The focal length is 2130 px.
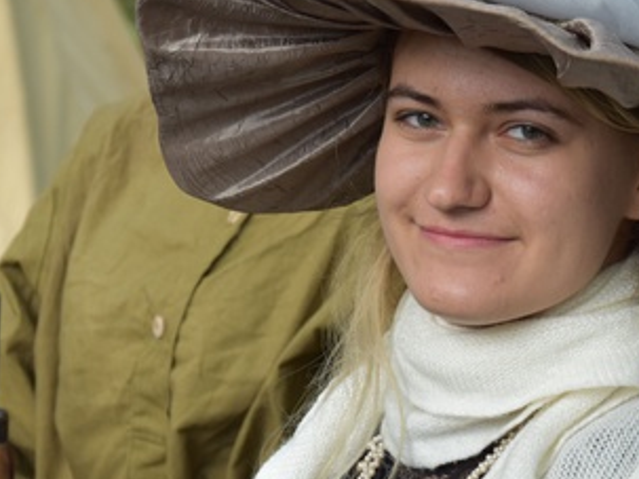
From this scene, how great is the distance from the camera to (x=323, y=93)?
2271mm

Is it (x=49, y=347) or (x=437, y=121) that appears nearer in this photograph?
(x=437, y=121)

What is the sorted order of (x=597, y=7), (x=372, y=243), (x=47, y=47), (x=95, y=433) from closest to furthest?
(x=597, y=7)
(x=372, y=243)
(x=95, y=433)
(x=47, y=47)

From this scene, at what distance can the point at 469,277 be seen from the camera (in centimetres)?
197

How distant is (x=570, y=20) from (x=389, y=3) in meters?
0.18

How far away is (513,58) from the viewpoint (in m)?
1.94

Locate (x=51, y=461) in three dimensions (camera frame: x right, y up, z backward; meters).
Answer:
(-0.36, -0.29, -2.86)

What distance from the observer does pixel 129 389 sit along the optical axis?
9.03ft

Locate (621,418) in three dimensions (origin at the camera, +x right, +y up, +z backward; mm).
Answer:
(269, -160, -1902)

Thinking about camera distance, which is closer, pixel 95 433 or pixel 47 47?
pixel 95 433

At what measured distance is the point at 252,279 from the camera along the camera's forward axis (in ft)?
8.99

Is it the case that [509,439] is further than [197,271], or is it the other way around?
[197,271]

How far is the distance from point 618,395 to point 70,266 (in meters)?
1.12

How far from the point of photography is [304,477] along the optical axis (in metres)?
2.24

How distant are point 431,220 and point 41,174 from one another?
4014mm

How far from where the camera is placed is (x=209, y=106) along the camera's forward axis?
2324 millimetres

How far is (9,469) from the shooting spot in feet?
8.96

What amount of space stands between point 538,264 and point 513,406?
0.13m

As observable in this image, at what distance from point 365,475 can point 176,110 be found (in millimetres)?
472

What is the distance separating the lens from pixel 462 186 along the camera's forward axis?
195 cm

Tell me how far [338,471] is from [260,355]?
1.69 feet

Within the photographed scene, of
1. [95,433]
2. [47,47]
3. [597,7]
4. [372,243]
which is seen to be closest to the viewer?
[597,7]

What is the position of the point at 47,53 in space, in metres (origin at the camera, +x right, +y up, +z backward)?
(-0.77, 0.52, -6.03)
